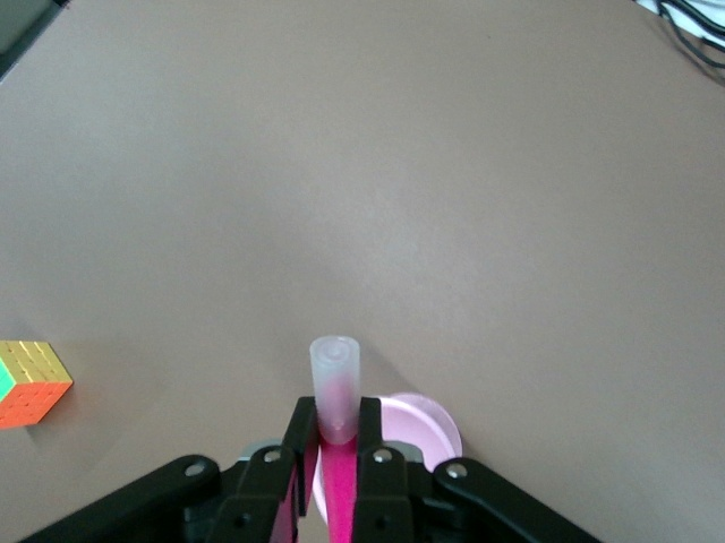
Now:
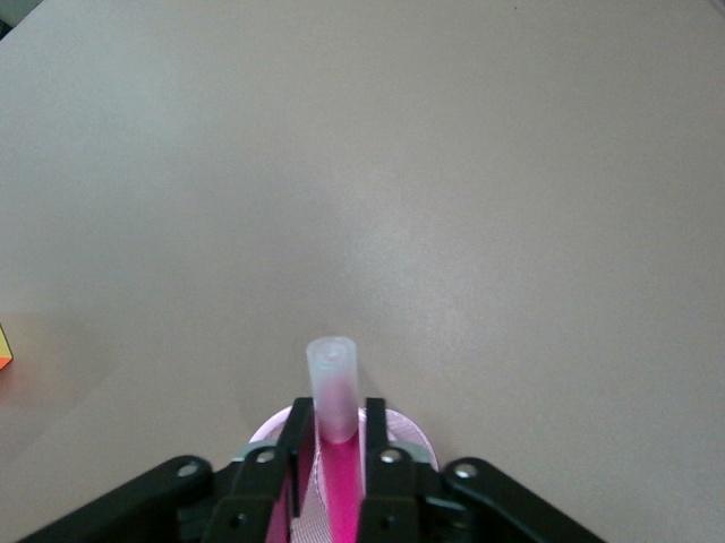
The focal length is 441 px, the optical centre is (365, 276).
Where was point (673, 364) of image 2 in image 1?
[641, 338]
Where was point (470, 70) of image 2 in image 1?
[455, 93]
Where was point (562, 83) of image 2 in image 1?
[536, 101]
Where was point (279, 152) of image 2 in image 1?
[291, 178]
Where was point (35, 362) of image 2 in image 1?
[96, 384]
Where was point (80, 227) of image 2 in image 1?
[115, 259]
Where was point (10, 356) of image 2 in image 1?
[71, 381]
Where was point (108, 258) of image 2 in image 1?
[146, 286]
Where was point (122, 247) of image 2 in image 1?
[159, 274]
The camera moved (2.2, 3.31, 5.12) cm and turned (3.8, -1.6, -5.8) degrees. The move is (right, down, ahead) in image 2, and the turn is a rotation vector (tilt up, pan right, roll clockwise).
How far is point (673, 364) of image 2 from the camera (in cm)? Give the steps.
Same point in image 1: (641, 338)
Lens distortion: small
Corrected for the turn = (641, 338) rotated by (-3.8, 1.6, 5.8) degrees = (653, 399)
Disparity in y = 399 - 364 = 35 px
Pixels from centre = 399 - 276 = 123 px
Depth = (focal length * move down - pixels from centre * move ahead) / disparity = (441 * 3.31 - 123 * 5.12) / 35 = (1459.71 - 629.76) / 35 = 829.95 / 35 = 23.7 cm
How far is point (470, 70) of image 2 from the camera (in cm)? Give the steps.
Same point in image 1: (455, 93)
Lens distortion: small
Corrected for the turn = (455, 93) rotated by (-3.8, 1.6, 5.8) degrees = (482, 136)
Disparity in y = 136 - 70 = 66 px
Pixels from centre = 136 - 276 = -140 px
Depth = (focal length * move down - pixels from centre * move ahead) / disparity = (441 * 3.31 - (-140) * 5.12) / 66 = (1459.71 - (-716.8)) / 66 = 2176.51 / 66 = 33.0 cm
